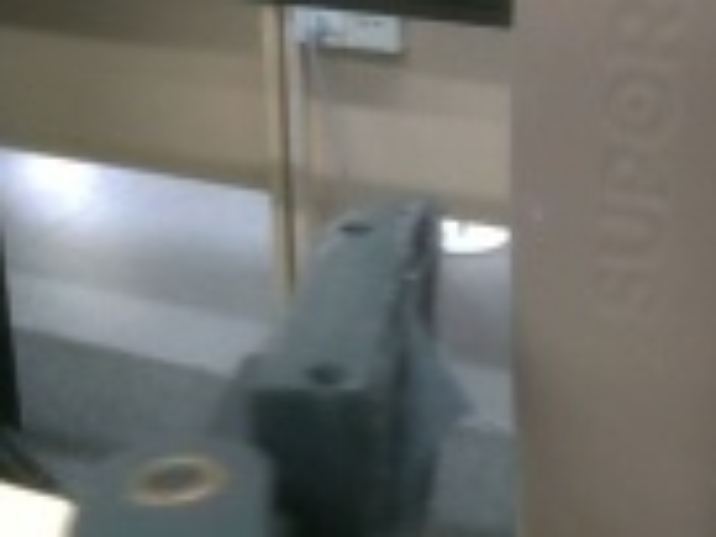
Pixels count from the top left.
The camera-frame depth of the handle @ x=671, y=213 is 8.9 centimetres.
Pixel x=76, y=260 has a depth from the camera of 235.1 centimetres.
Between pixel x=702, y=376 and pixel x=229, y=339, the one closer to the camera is pixel x=702, y=376.
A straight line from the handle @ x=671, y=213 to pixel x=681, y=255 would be 0.4 centimetres long.
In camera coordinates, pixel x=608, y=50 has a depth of 8.7 centimetres.
